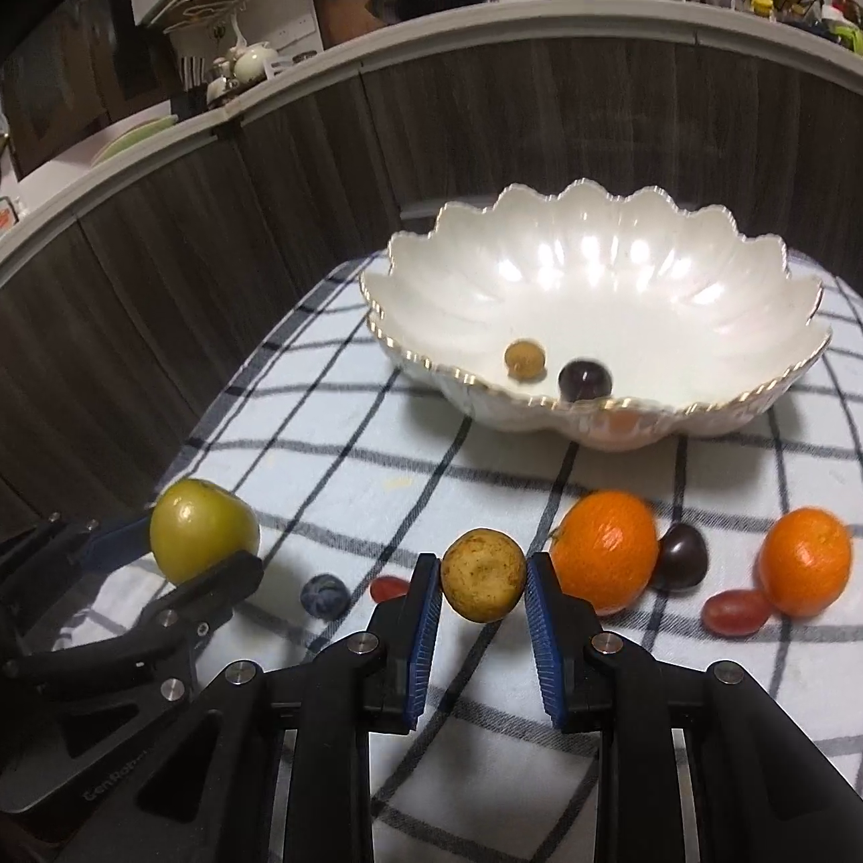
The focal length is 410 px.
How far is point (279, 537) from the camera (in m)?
0.20
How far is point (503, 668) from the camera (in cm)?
14.1
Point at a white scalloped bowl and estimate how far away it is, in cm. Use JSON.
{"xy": [610, 274], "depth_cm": 30.1}
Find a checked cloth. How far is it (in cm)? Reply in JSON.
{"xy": [409, 448], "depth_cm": 22.2}
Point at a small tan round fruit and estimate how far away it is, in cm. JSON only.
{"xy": [483, 574], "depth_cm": 10.7}
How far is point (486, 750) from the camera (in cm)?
12.0
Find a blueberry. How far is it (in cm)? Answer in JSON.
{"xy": [324, 593], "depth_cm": 16.0}
